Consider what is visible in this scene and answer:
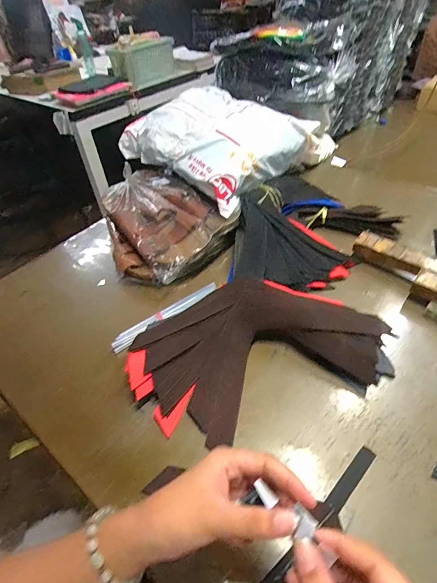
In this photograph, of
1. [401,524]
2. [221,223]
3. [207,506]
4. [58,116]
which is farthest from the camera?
[58,116]

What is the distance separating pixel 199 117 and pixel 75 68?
4.040 feet

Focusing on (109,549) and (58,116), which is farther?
(58,116)

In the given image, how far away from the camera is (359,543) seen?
0.203m

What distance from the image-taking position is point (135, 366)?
44.3 centimetres

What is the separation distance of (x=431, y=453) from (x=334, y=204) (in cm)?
46.4

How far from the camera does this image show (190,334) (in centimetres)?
47.9

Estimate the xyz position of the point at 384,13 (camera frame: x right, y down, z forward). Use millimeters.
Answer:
(418, -701, 856)

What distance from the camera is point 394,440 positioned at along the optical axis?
0.396 meters

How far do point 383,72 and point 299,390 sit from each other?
1033 mm

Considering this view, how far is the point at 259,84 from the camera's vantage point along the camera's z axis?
736 millimetres

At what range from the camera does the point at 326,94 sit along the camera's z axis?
28.07 inches

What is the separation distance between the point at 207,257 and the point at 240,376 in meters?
0.242

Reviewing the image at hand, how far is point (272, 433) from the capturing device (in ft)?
1.343

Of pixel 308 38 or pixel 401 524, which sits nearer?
pixel 401 524

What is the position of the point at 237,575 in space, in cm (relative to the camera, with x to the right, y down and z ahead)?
(1.9, 28.3, 33.8)

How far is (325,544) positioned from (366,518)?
0.181m

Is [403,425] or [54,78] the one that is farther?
[54,78]

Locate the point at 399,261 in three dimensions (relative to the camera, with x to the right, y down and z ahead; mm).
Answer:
(297, -50, 559)

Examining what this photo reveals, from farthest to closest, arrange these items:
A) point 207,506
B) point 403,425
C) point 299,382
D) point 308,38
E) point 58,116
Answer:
point 58,116
point 308,38
point 299,382
point 403,425
point 207,506

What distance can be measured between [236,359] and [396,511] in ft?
0.790

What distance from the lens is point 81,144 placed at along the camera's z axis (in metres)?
1.331

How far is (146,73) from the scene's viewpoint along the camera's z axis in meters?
1.423
